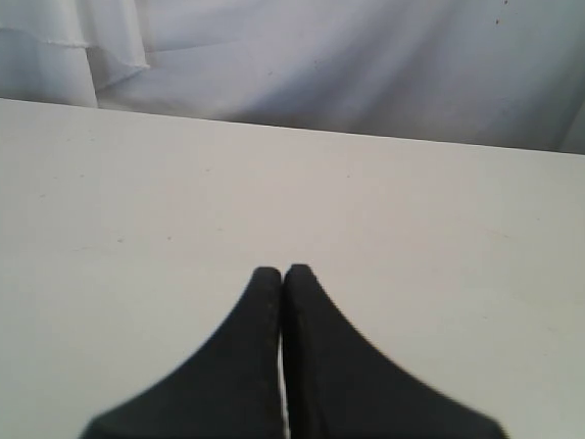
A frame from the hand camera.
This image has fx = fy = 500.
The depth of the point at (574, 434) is 329 millimetres.
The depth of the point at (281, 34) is 777 millimetres.
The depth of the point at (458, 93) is 839 millimetres.
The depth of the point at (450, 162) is 637 millimetres.
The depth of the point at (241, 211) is 505 millimetres.
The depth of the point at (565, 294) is 442 millimetres.
